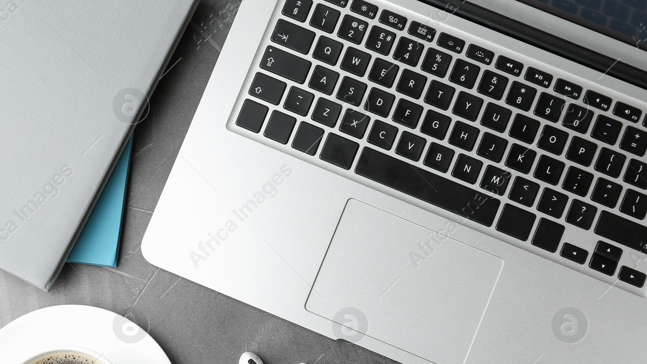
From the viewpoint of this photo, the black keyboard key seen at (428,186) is 45.1 cm away.
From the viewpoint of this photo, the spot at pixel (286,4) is 45.9 cm away.
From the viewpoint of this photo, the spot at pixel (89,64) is 46.0 cm away.
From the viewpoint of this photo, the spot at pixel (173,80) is 48.9 cm away.
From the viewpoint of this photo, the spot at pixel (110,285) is 48.3 cm away.
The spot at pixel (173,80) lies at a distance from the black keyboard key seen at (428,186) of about 17.6 cm.
